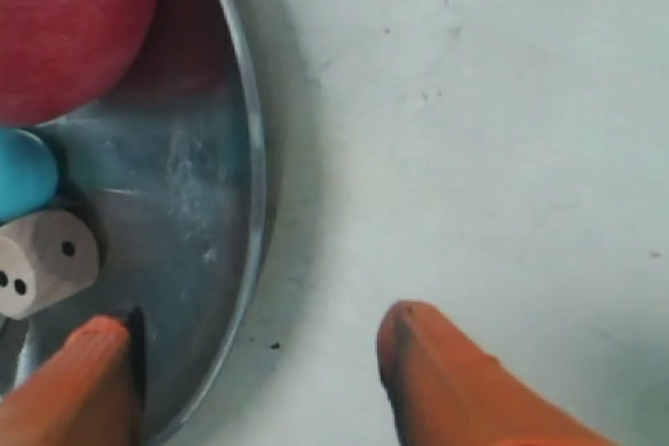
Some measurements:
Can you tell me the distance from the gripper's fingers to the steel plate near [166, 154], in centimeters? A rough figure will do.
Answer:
9 cm from the fingertips.
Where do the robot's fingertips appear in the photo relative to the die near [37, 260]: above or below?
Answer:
In the photo, the robot's fingertips are below the die near [37, 260].
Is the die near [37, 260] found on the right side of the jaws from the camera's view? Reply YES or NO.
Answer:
NO
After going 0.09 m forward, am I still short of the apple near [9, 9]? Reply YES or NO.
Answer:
NO
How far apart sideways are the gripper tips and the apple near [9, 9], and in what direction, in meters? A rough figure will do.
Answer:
It comes to 0.06 m left.
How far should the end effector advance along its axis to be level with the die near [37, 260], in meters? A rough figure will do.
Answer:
Approx. 0.07 m.
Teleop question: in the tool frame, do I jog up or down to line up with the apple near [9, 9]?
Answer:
The gripper should go up.
